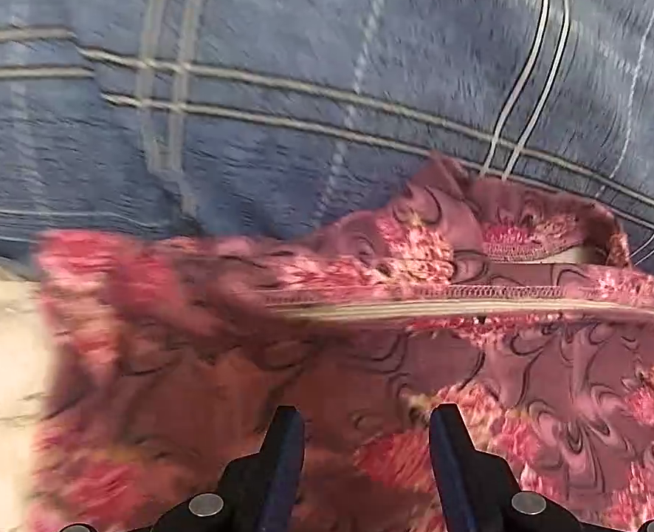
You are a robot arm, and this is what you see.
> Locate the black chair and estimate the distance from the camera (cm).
no black chair in this image
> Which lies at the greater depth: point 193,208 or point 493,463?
point 193,208
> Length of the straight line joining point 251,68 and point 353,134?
4.8 cm
